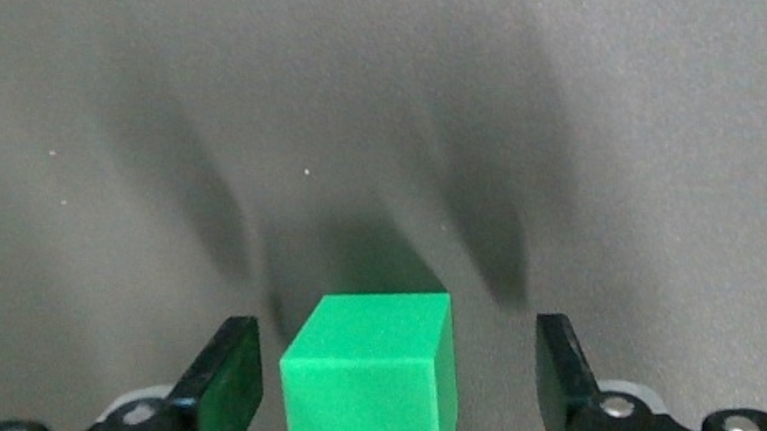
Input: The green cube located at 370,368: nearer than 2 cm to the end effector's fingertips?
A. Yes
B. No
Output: B. No
